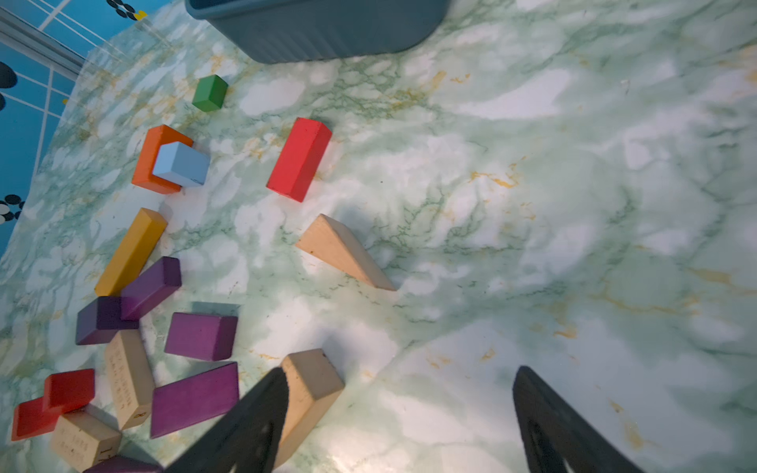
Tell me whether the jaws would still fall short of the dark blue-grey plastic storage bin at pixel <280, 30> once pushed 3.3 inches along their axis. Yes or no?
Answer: Yes.
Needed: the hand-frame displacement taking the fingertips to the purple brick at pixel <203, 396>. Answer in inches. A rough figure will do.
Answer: 5 inches to the left, 4 inches down, 2 inches forward.
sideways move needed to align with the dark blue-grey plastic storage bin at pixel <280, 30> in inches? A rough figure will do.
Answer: 4 inches to the left.
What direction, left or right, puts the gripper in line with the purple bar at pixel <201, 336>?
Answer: Left.
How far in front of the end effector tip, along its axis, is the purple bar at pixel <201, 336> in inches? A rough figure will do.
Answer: 3 inches.
